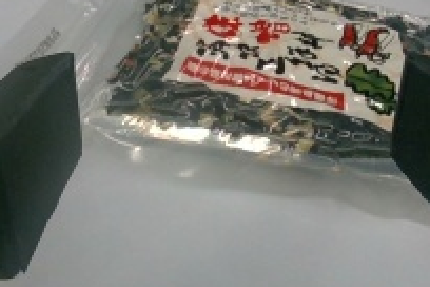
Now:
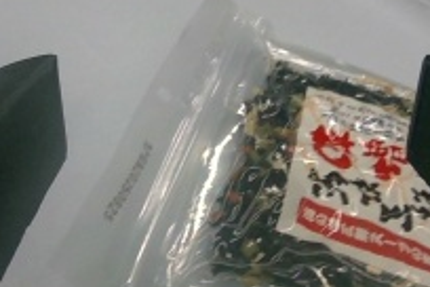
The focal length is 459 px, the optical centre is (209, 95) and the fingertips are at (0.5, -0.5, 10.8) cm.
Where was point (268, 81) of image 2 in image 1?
out of view
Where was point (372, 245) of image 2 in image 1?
[246, 84]
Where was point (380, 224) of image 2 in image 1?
[255, 70]
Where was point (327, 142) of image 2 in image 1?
[217, 23]
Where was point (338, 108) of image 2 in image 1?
[231, 2]
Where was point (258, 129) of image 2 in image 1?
[157, 20]
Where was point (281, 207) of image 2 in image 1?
[171, 66]
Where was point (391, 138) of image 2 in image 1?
[275, 17]
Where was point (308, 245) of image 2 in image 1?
[188, 86]
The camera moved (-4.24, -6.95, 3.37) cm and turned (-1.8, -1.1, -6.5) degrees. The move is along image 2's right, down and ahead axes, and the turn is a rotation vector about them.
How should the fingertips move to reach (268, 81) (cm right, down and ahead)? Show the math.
Same point in image 1: out of view, so can't triangulate
Depth ≈ 25.2 cm
Right of the camera = (x - centre x) * depth / focal length = (268 - 209) * 25.2 / 459 = 3.2 cm
Down from the camera = (y - centre y) * depth / focal length = (81 - 95) * 25.2 / 459 = -0.8 cm
Offset = (right, down, depth) - fingertips = (3.2, -0.8, 25.2) - (0.5, -0.5, 10.8) = (2.7, -0.3, 14.4) cm
Between the fingers? no
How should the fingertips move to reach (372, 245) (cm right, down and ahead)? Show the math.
Same point in image 1: (246, 84)
Lens distortion: small
With the camera's turn undone = (246, 84) rotated by (1.8, 1.1, 6.5) degrees = (257, 74)
Shift in y = 74 - 245 = -171 px
Pixels from centre = 74 - 95 = -21 px
Depth = (focal length * move down - pixels from centre * move ahead) / shift = (459 * (-6.95) - (-21) * 3.37) / (-171) = (-3190.05 - (-70.77)) / (-171) = -3119.28 / (-171) = 18.2 cm
Right of the camera = (x - centre x) * depth / focal length = (372 - 209) * 18.2 / 459 = 6.5 cm
Down from the camera = (y - centre y) * depth / focal length = (245 - 95) * 18.2 / 459 = 5.9 cm
Offset = (right, down, depth) - fingertips = (6.5, 5.9, 18.2) - (0.5, -0.5, 10.8) = (6.0, 6.4, 7.4) cm
Between the fingers? no
